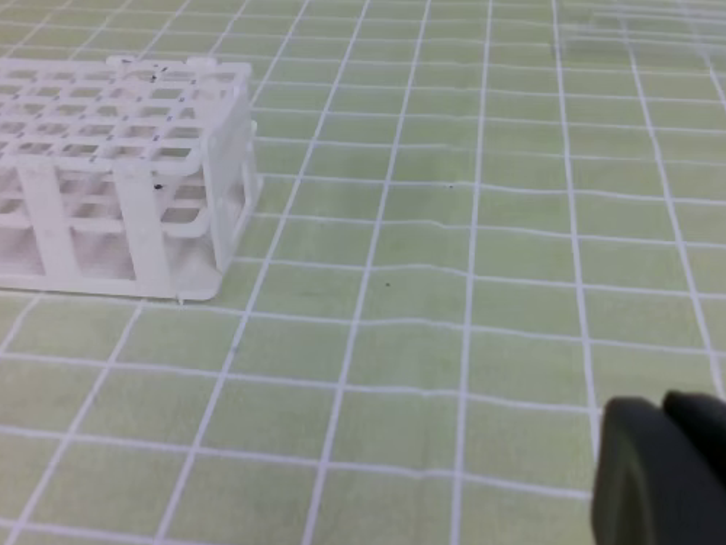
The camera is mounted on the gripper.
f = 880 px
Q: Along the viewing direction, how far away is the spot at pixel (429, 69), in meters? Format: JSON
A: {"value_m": 0.603}
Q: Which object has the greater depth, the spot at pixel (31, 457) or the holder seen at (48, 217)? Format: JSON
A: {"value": "holder seen at (48, 217)"}
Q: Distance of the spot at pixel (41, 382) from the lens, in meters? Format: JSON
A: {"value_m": 0.342}
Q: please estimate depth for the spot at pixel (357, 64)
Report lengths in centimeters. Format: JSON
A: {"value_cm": 60.8}
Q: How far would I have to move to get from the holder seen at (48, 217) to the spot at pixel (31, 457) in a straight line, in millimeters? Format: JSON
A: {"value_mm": 113}
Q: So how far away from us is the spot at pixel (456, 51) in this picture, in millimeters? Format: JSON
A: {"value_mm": 627}
